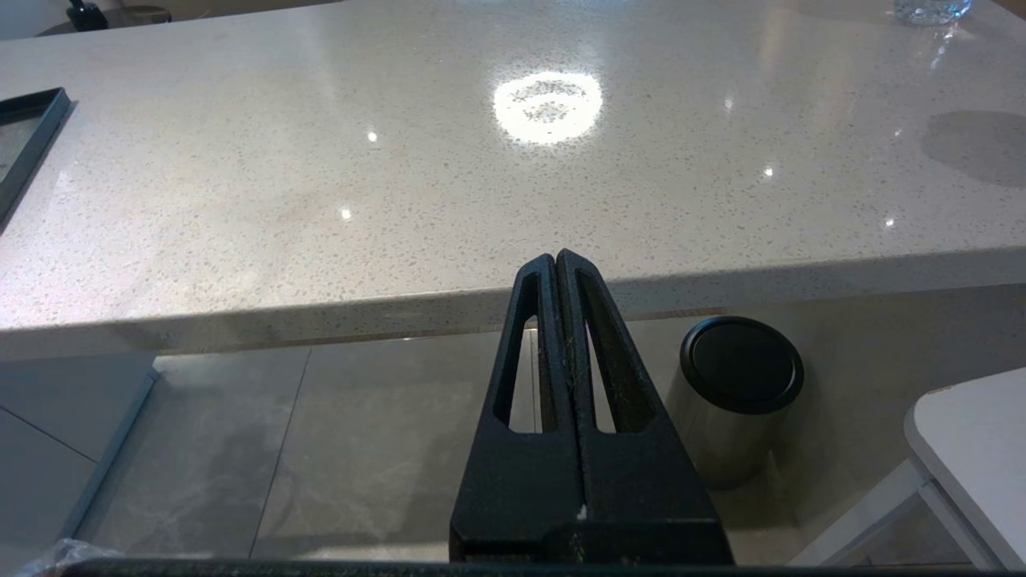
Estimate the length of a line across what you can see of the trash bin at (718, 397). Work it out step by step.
Actual size: about 18.5 cm
Opposite edges: (676, 377), (779, 426)
Size in the image = sqrt((779 - 676)^2 + (426 - 377)^2) = 114 px
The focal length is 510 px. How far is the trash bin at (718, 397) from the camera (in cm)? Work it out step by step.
Depth = focal length * actual size / size in the image = 510 * 18.5 / 114 = 82.8 cm
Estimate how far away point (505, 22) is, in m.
0.633
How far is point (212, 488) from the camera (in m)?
1.133
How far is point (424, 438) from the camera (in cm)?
116.8
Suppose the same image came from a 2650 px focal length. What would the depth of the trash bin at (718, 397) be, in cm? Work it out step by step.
Depth = focal length * actual size / size in the image = 2650 * 18.5 / 114 = 430.0 cm
